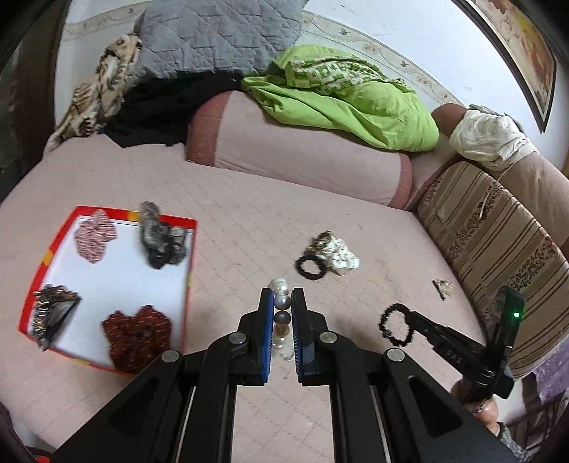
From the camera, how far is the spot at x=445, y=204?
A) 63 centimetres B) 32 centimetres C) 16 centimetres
A) 63 centimetres
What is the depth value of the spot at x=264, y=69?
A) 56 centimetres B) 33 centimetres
A) 56 centimetres
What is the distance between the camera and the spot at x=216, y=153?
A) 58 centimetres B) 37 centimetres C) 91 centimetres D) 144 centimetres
A) 58 centimetres
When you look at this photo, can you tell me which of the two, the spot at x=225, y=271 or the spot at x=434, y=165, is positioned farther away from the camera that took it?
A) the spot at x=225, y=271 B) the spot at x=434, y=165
B) the spot at x=434, y=165
